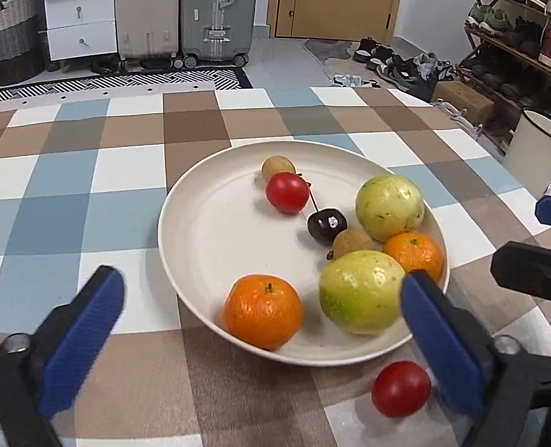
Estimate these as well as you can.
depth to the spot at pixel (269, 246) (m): 0.27
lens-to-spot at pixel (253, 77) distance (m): 1.64
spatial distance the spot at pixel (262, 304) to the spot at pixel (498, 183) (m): 0.36
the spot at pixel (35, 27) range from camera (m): 1.35
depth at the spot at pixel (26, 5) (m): 1.21
